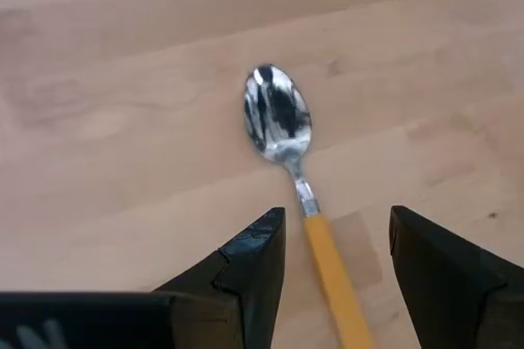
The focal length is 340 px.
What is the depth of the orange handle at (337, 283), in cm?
20.6
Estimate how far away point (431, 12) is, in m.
0.26
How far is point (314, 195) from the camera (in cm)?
22.0
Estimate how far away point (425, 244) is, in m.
0.08
